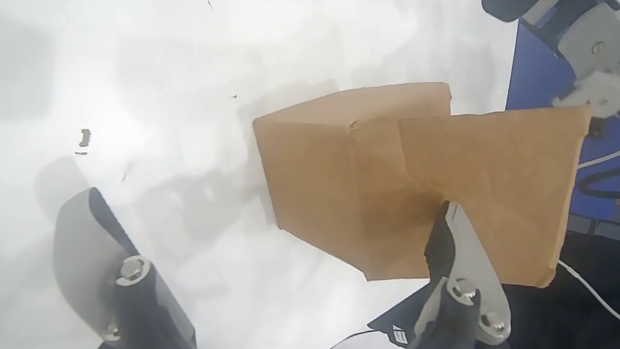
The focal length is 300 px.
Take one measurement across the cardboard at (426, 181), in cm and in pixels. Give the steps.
True size ≈ 14.5 cm
Edges: (265, 175), (572, 188)
Size in pixels = √((572 - 265)² + (188 - 175)²) = 307 px
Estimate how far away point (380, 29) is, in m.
0.228
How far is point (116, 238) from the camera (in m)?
0.081
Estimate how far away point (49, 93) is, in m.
0.116
